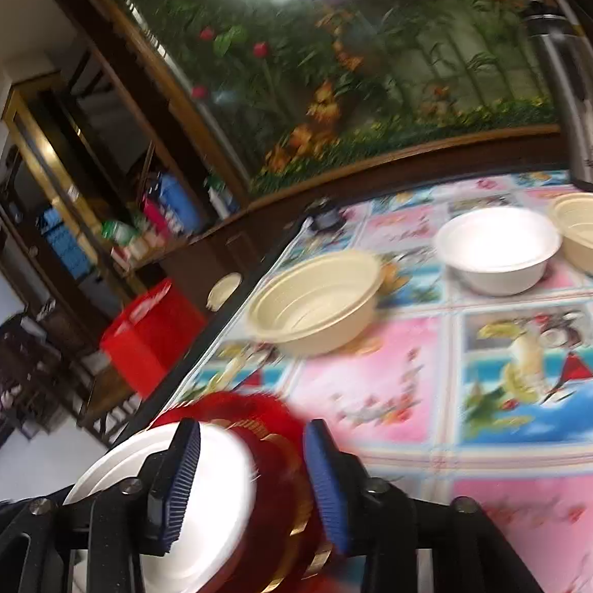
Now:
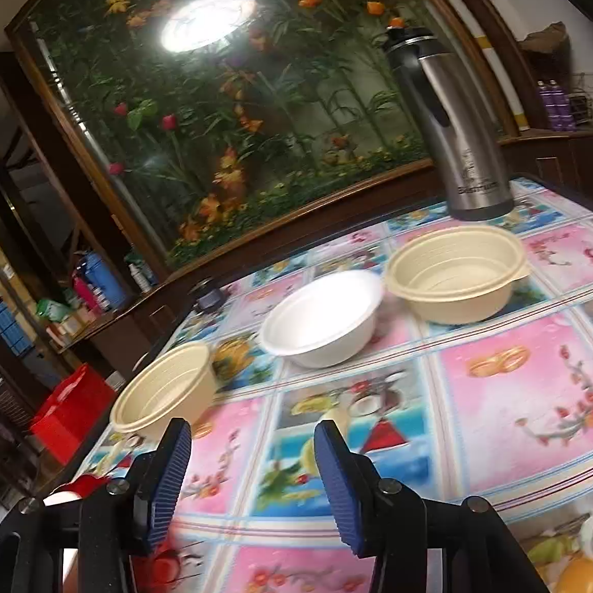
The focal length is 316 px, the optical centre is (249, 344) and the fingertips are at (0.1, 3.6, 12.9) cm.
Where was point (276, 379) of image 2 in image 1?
[447, 301]
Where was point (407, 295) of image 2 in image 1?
[581, 240]
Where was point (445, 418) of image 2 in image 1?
out of view
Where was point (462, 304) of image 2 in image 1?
out of view
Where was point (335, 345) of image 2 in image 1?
[521, 273]
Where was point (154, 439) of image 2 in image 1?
[295, 356]
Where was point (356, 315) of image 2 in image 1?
[538, 248]
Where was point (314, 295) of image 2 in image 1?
[483, 221]
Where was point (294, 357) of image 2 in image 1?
[470, 280]
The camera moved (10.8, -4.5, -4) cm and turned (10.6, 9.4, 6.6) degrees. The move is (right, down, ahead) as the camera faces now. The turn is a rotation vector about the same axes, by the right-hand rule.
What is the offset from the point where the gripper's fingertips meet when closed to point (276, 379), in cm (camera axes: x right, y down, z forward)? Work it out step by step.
In image 1: (447, 301)
Lens distortion: too large to triangulate
Depth by eye ≈ 31.9 cm
Right of the camera = (x − centre x) × depth ÷ focal length = (276 − 249) × 31.9 ÷ 316 = 2.7 cm
Down from the camera = (y − centre y) × depth ÷ focal length = (379 − 344) × 31.9 ÷ 316 = 3.5 cm
From the fingertips = (right, down, depth) − fingertips = (2.7, 3.5, 31.9) − (0.1, 3.6, 12.9) = (2.6, -0.1, 19.0) cm
Is that point where the fingertips would close? no
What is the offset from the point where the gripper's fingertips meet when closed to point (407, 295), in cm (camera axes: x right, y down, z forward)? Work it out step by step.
In image 1: (581, 240)
Lens distortion: too large to triangulate
Depth by eye ≈ 23.2 cm
Right of the camera ≈ 12.9 cm
Down from the camera ≈ -3.9 cm
From the fingertips = (right, down, depth) − fingertips = (12.9, -3.9, 23.2) − (0.1, 3.6, 12.9) = (12.8, -7.5, 10.3) cm
Is that point where the fingertips would close? no
